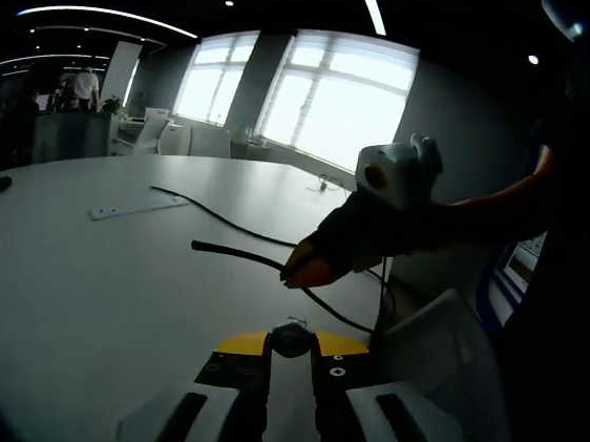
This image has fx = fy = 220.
Question: Is it more than 1 m from the camera to the spot at pixel [466, 181]? Yes or no?
Answer: Yes.

Question: Could you estimate how far the spot at pixel [267, 80] is from the camera in metres? Number only.
Answer: 2.84

Question: How far back from the lens is the spot at pixel [181, 129] in metres? Number only.
Answer: 3.12

Question: If I drew a straight line from the spot at pixel [400, 259] to the spot at pixel [267, 80], how long would it be in metres? Number only.
Answer: 3.06

Question: Is the spot at pixel [402, 281] in excess of 4 m from the lens? Yes or no?
Answer: No.

Question: What's the difference between how far the spot at pixel [400, 259] is and how far the spot at pixel [120, 221] is from the camera in metres? Number only.
Answer: 1.91

Question: How far back from the lens is the spot at pixel [291, 126] in metres? Number only.
Answer: 2.82

